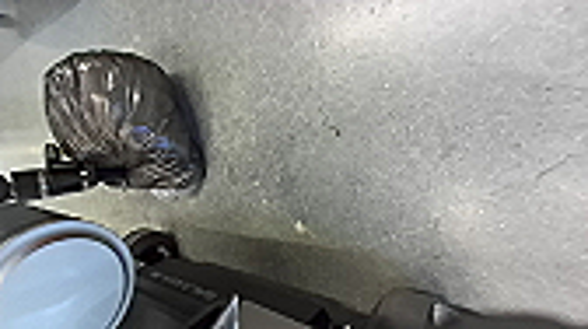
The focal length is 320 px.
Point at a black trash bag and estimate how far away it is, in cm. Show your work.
Location: (120, 124)
Opposite edges: (50, 120), (190, 120)
Span in pixels = 190 − 50 = 140 px
Physical span ≈ 25.0 cm
Distance from the camera = focal length × physical span ÷ span in pixels = 320 × 25.0 ÷ 140 = 57.1 cm
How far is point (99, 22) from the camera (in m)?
0.802
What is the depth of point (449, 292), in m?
0.404
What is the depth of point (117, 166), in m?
0.613
